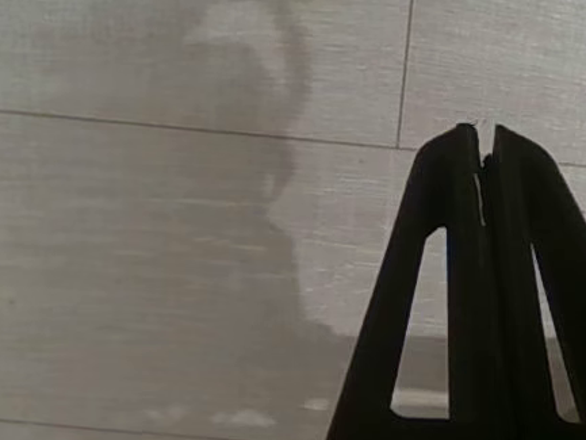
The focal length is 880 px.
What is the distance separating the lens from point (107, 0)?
43.2 centimetres

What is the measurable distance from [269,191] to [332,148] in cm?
4.1

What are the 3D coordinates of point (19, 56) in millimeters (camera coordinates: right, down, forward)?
(-133, -82, 451)

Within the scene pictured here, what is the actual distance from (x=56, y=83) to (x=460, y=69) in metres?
0.202

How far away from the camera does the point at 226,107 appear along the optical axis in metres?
0.447

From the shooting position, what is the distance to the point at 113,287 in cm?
50.2

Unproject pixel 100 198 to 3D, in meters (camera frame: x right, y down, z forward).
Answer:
(-0.099, -0.012, 0.479)

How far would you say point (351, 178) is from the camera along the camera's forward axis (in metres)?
0.454

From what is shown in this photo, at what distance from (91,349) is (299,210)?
152 millimetres

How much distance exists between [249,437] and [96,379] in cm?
9.5

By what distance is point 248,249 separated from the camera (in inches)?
18.89

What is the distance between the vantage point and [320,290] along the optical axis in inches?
19.10

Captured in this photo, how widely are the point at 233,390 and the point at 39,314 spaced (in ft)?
0.383

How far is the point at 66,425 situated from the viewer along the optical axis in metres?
0.547

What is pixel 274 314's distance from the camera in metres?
0.495

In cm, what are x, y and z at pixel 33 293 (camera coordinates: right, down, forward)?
(-14.2, 4.0, 51.1)

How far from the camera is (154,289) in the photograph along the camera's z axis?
49.8 cm
